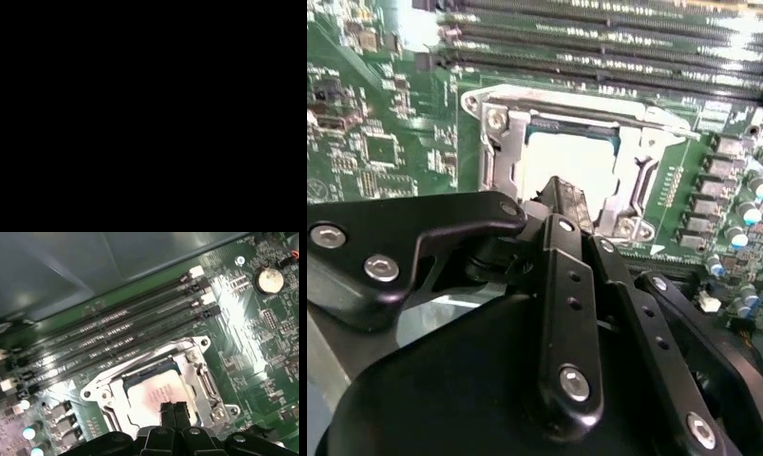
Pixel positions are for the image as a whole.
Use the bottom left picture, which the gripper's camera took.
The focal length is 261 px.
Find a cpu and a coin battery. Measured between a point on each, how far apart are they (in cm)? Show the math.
Cpu: at (146, 395), depth ≈ 18.4 cm
Coin battery: at (268, 279), depth ≈ 19.8 cm
Difference in the image plane ≈ 12.5 cm
Depth difference = 19.8 - 18.4 = 1.4 cm
Total distance = sqrt(difference in the image plane^2 + depth difference^2) = sqrt(12.5^2 + 1.4^2) = 12.6 cm
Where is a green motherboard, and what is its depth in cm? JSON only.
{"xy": [277, 348], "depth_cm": 20.0}
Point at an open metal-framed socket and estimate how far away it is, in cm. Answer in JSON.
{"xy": [204, 380], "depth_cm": 18.8}
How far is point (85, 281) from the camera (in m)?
0.153
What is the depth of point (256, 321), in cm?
20.1
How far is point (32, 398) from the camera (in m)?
0.186
